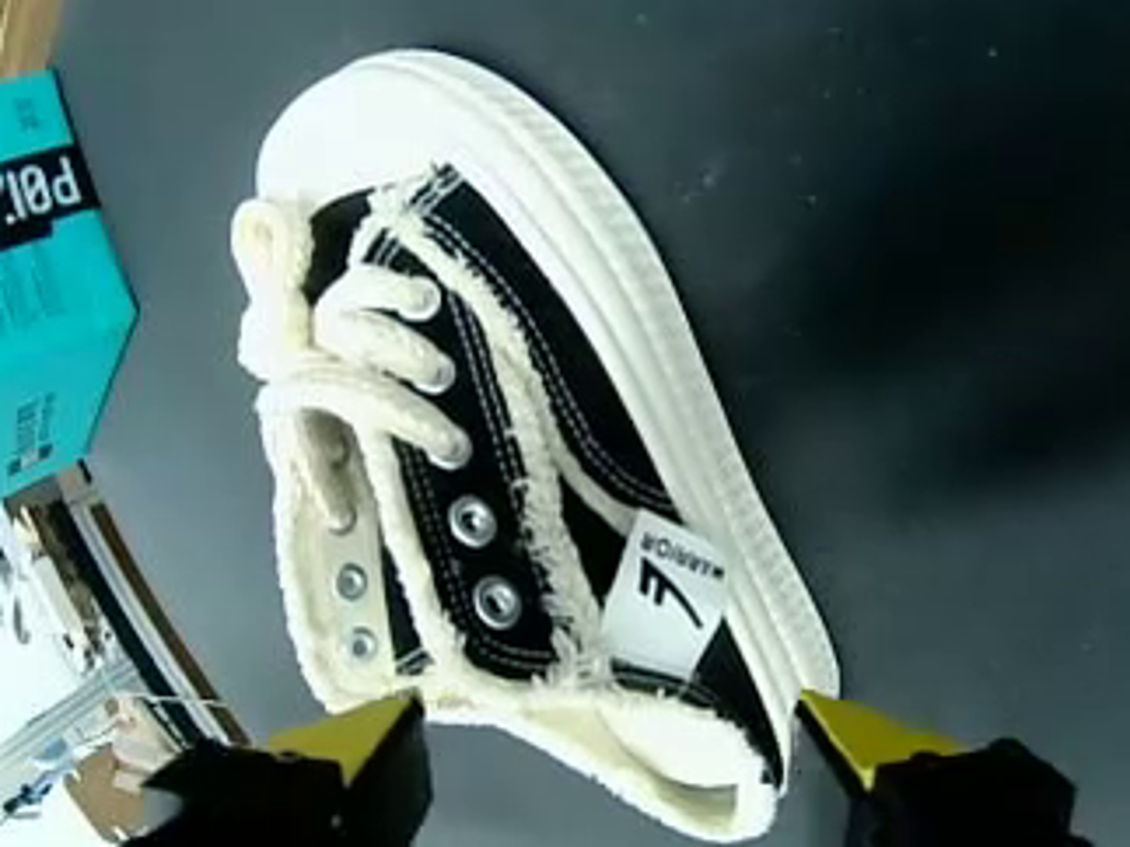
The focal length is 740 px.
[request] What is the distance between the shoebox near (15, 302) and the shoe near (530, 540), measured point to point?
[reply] 40.0 centimetres
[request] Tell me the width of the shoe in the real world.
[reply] 12.6 centimetres
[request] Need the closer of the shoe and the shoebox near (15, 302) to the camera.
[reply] the shoe
